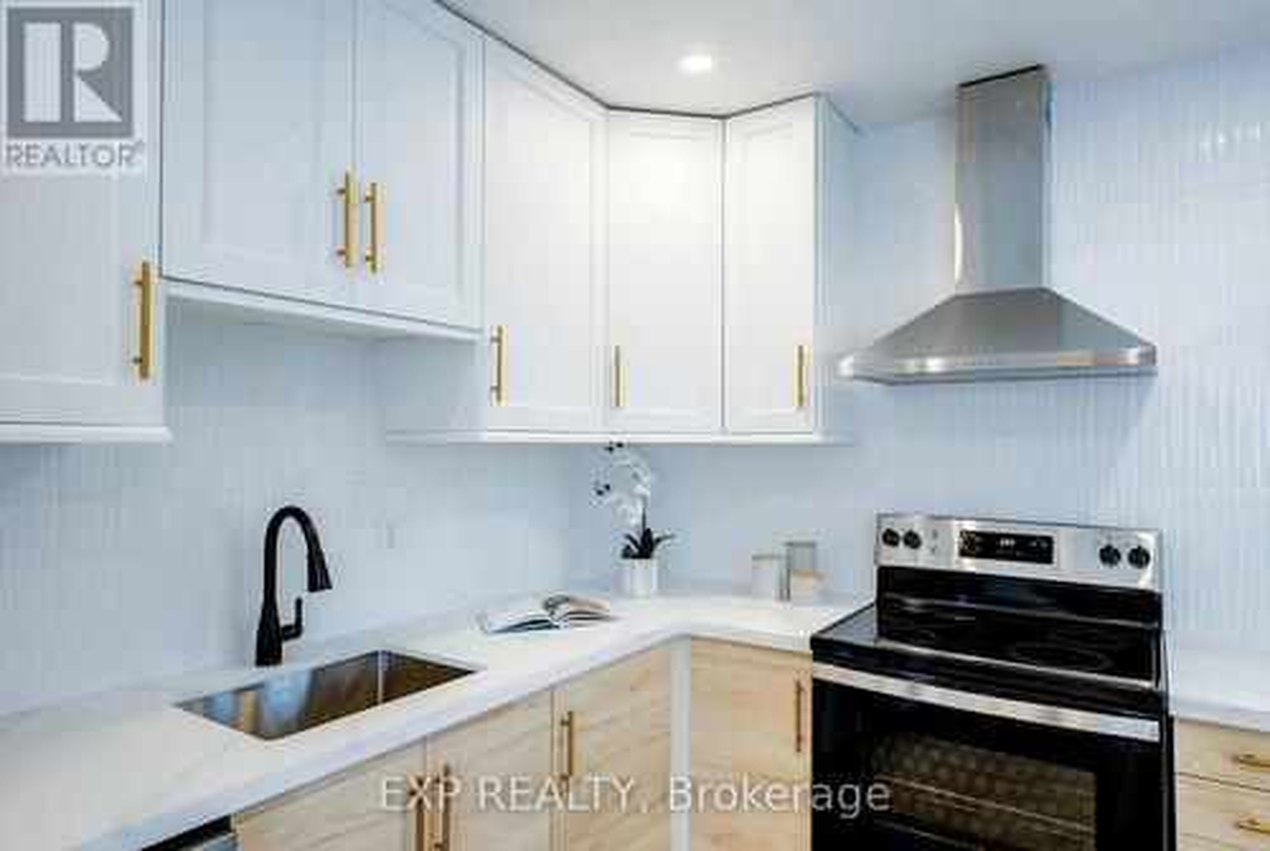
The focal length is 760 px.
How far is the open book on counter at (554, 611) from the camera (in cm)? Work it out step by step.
Endpoints: (478, 621), (606, 605)
Physical size ≈ 33.7 cm
Apparent size = √((606 - 478)² + (621 - 605)²) = 129 px
Distance from the camera = focal length · physical size / apparent size = 760 · 33.7 / 129 = 198.5 cm
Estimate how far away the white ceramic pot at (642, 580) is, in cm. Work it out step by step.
Endpoints: (640, 558), (640, 598)
Physical size ≈ 12.4 cm
Apparent size = 598 - 558 = 40 px
Distance from the camera = focal length · physical size / apparent size = 760 · 12.4 / 40 = 235.6 cm
